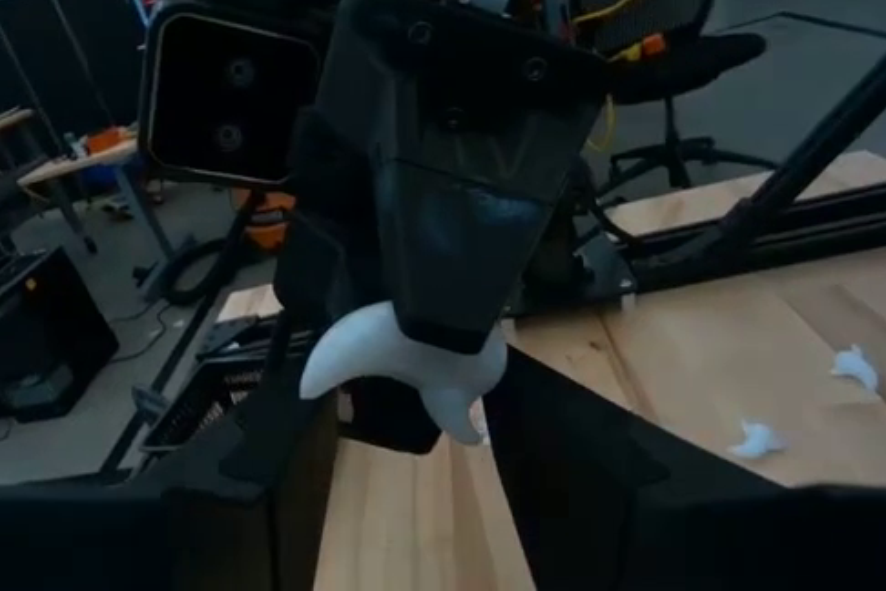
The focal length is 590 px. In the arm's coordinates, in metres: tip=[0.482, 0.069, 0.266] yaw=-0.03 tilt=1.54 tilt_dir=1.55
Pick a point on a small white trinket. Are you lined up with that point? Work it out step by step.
Small white trinket: at (401, 367)
Going straight down, the gripper lands at: (423, 370)
Error right in the picture ≈ -0.001 m
Error up in the picture ≈ -0.021 m
Picture right, in the arm's axes = (cos(yaw), sin(yaw)) = (cos(-0.03), sin(-0.03)) = (1.000, -0.030)
Picture up, in the arm's axes = (-sin(yaw), cos(yaw)) = (0.030, 1.000)
Move = error right × picture right + error up × picture up = -0.001 × (1.000, -0.030) + (-0.021) × (0.030, 1.000) = (-0.002, -0.021) m
New position = tip + move = (0.482, 0.069) + (-0.002, -0.021) = (0.480, 0.048) m
Distance to move = √((-0.002)² + (-0.021)²) = 0.021 m
Lined up (within 0.02 m)? 0.021 ≥ 0.02, so no
